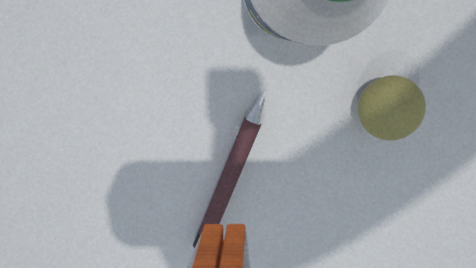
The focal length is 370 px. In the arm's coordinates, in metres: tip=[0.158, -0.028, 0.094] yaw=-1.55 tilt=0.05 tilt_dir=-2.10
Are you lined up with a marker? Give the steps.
Marker: at (233, 165)
Where the gripper would land: (232, 138)
Gap right in the picture ≈ 0.001 m
Gap up in the picture ≈ -0.015 m
Picture right, in the arm's axes = (cos(yaw), sin(yaw)) = (cos(-1.55), sin(-1.55)) = (0.021, -1.000)
Picture up, in the arm's axes = (-sin(yaw), cos(yaw)) = (1.000, 0.021)
Move = gap right × picture right + gap up × picture up = 0.001 × (0.021, -1.000) + (-0.015) × (1.000, 0.021) = (-0.015, -0.001) m
Goal = tip + move = (0.158, -0.028) + (-0.015, -0.001) = (0.143, -0.029) m
Length of the move = √((-0.015)² + (-0.001)²) = 0.015 m
Lined up (within 0.02 m)? 0.015 < 0.02, so yes
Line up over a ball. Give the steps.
Ball: at (391, 108)
Where the gripper would land: (232, 138)
Gap right in the picture ≈ 0.092 m
Gap up in the picture ≈ 0.028 m
Picture right, in the arm's axes = (cos(yaw), sin(yaw)) = (cos(-1.55), sin(-1.55)) = (0.021, -1.000)
Picture up, in the arm's axes = (-sin(yaw), cos(yaw)) = (1.000, 0.021)
Move = gap right × picture right + gap up × picture up = 0.092 × (0.021, -1.000) + 0.028 × (1.000, 0.021) = (0.030, -0.091) m
Goal = tip + move = (0.158, -0.028) + (0.030, -0.091) = (0.188, -0.119) m
Length of the move = √(0.030² + (-0.091)²) = 0.096 m
Lined up before the move (within 0.02 m)? 0.096 ≥ 0.02, so no
